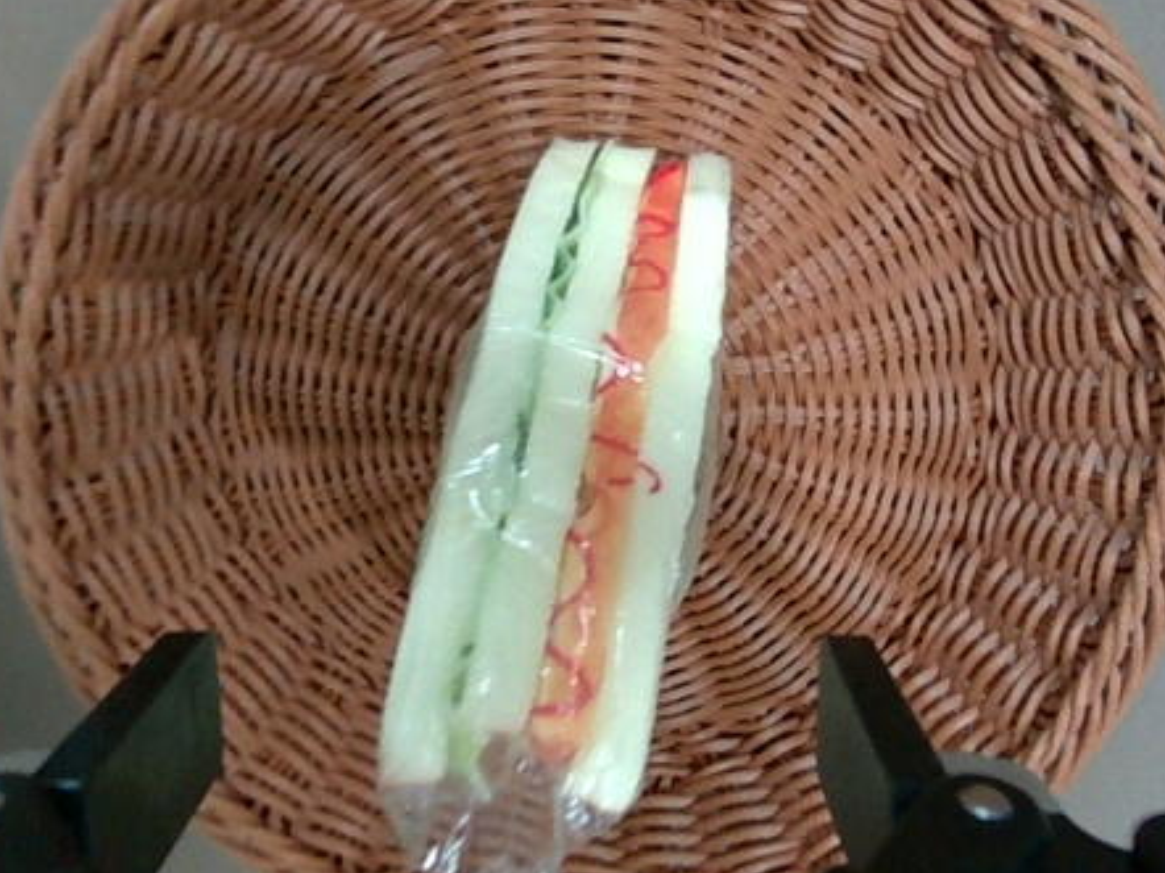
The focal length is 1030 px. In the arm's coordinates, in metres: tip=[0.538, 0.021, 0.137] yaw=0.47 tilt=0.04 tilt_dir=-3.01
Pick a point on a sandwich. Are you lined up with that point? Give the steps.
Sandwich: pixel (573, 497)
Spot straight below the gripper: (540, 587)
Error right in the image ~ 0.005 m
Error up in the image ~ 0.013 m
Image right, in the arm's axes = (cos(yaw), sin(yaw)) = (cos(0.47), sin(0.47)) = (0.892, 0.453)
Image up, in the arm's axes = (-sin(yaw), cos(yaw)) = (-0.453, 0.892)
Move = error right * image right + error up * image up = 0.005 * (0.892, 0.453) + 0.013 * (-0.453, 0.892) = (-0.001, 0.014) m
Target = tip + move = (0.538, 0.021) + (-0.001, 0.014) = (0.537, 0.035) m
Distance to move = sqrt((-0.001)**2 + 0.014**2) = 0.014 m
Lined up (within 0.02 m)? 0.014 < 0.02, so yes
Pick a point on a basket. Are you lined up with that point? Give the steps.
Basket: pixel (227, 362)
Spot straight below the gripper: (540, 587)
Error right in the image ~ -0.096 m
Error up in the image ~ 0.023 m
Image right, in the arm's axes = (cos(yaw), sin(yaw)) = (cos(0.47), sin(0.47)) = (0.892, 0.453)
Image up, in the arm's axes = (-sin(yaw), cos(yaw)) = (-0.453, 0.892)
Move = error right * image right + error up * image up = -0.096 * (0.892, 0.453) + 0.023 * (-0.453, 0.892) = (-0.096, -0.023) m
Target = tip + move = (0.538, 0.021) + (-0.096, -0.023) = (0.442, -0.002) m
Distance to move = sqrt((-0.096)**2 + (-0.023)**2) = 0.099 m
Lined up (within 0.02 m)? 0.099 >= 0.02, so no
